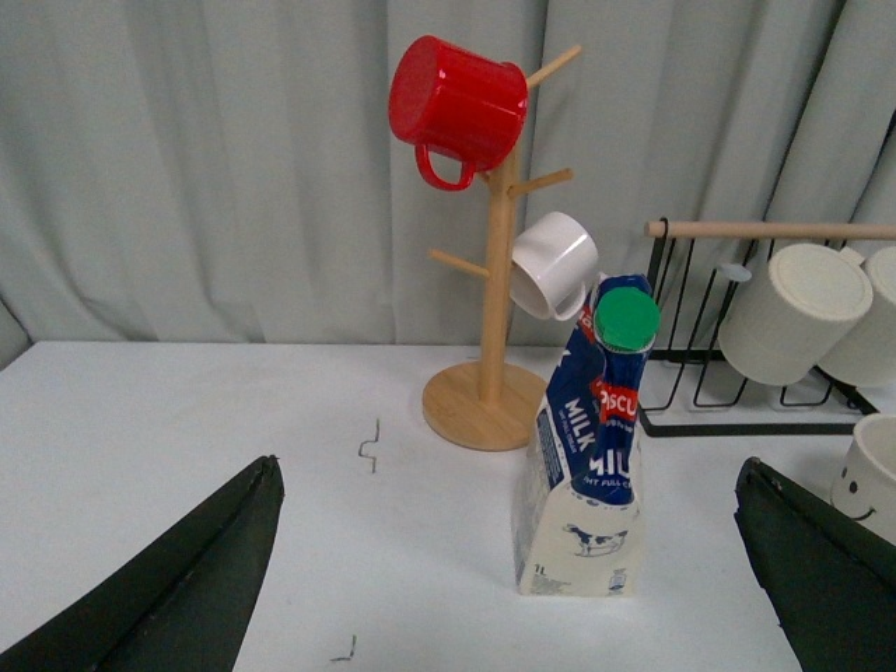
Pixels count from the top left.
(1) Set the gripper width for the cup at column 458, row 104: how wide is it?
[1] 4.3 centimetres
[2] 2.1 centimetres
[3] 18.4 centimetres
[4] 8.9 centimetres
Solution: [4] 8.9 centimetres
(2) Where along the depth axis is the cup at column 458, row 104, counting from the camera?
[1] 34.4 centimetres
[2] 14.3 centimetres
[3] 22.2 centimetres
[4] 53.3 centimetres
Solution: [1] 34.4 centimetres
